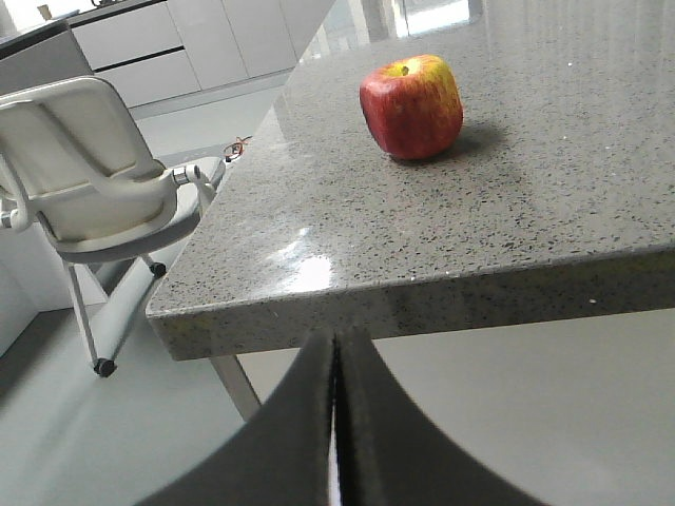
Q1. What width must the gripper clear to close on the apple seen at [411, 105]?
(A) 6.5 centimeters
(B) 9.9 centimeters
(C) 15.1 centimeters
(D) 23.1 centimeters
A1. A

Q2. How far from the camera would you say the apple seen at [411, 105] is?
(A) 3.6 centimeters
(B) 16.3 centimeters
(C) 7.7 centimeters
(D) 34.8 centimeters
A2. D

